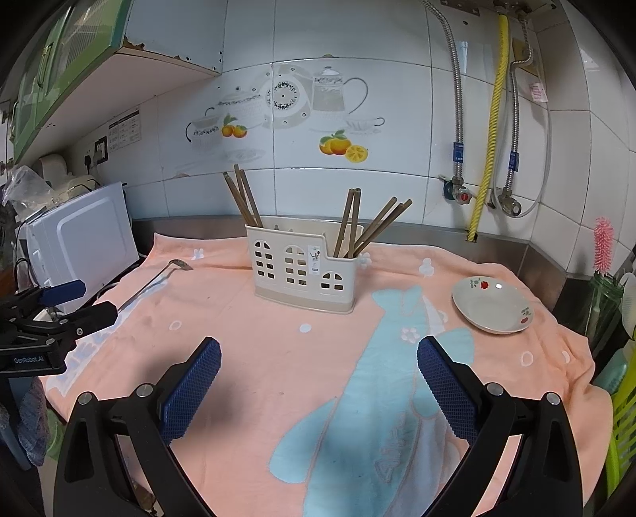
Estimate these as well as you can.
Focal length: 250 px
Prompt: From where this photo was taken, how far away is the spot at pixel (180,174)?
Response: 52.5 cm, roughly.

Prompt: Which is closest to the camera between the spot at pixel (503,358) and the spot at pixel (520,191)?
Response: The spot at pixel (503,358), I think.

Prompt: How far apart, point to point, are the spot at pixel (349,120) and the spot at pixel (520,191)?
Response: Just about 42.7 cm.

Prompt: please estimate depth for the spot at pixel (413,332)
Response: Approximately 37.6 cm.

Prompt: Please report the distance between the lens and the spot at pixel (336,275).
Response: It's 39.0 cm away.

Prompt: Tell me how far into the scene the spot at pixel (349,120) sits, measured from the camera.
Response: Somewhere near 42.1 cm.

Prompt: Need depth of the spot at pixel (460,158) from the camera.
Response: That's 38.2 cm.

